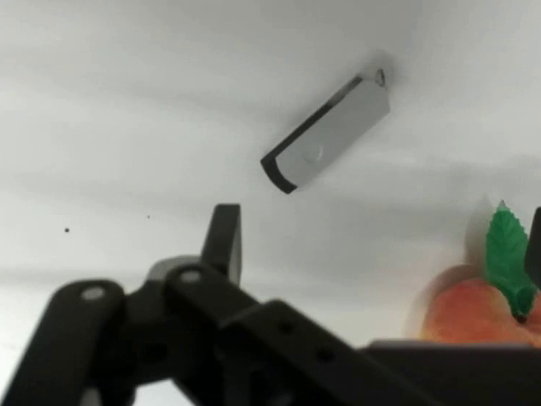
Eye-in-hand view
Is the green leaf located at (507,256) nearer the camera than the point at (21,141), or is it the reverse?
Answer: The point at (21,141) is in front.
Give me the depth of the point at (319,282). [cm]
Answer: It's roughly 24.5 cm from the lens.
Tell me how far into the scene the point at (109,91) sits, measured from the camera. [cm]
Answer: 18.5 cm or so.
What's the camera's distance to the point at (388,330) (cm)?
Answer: Roughly 26.9 cm.
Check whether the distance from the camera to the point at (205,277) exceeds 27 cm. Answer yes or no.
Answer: No.
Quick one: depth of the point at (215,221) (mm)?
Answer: Looks like 142 mm.
